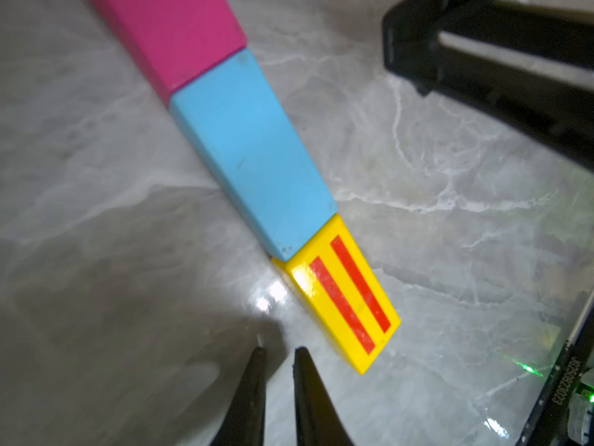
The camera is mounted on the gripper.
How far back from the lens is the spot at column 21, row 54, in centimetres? ~5.9 cm
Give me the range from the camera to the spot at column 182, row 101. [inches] ~2.6 in
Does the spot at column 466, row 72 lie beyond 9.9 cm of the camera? Nope
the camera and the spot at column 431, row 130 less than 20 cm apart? Yep
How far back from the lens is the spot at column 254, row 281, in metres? ~0.095 m
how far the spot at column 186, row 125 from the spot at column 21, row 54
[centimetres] ~4.4 cm
